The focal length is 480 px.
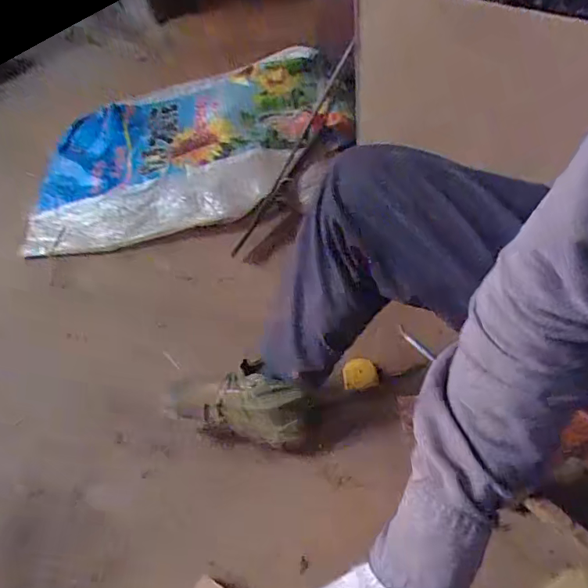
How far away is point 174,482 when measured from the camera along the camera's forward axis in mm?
817

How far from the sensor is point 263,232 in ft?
3.55

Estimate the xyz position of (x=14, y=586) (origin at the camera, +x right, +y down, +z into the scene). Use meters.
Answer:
(-0.409, 0.429, 0.700)

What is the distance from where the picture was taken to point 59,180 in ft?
3.92

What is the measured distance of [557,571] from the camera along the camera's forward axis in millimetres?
557

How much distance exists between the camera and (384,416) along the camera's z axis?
0.77 meters

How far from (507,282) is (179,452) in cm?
68.5

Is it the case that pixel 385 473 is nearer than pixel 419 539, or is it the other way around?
pixel 419 539

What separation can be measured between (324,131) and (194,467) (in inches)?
30.00

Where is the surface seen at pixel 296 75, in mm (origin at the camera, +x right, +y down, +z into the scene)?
(7, -564, 1234)

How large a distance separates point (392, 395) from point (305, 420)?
15.0 centimetres

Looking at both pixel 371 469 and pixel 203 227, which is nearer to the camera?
pixel 371 469

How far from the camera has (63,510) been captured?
0.77m

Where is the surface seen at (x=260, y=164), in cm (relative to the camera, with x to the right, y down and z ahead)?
(-7.6, -29.5, 109.0)

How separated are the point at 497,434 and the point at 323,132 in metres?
0.91

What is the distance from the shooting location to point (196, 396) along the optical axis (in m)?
0.79

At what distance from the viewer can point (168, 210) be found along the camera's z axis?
3.531 feet

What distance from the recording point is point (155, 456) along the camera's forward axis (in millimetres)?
827

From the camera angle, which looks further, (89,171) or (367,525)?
(89,171)

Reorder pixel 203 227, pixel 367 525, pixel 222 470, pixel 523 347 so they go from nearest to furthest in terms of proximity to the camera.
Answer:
pixel 523 347
pixel 367 525
pixel 222 470
pixel 203 227

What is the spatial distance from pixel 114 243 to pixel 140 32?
1009 millimetres

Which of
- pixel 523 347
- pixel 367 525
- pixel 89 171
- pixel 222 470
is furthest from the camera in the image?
pixel 89 171

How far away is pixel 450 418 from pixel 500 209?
0.777ft
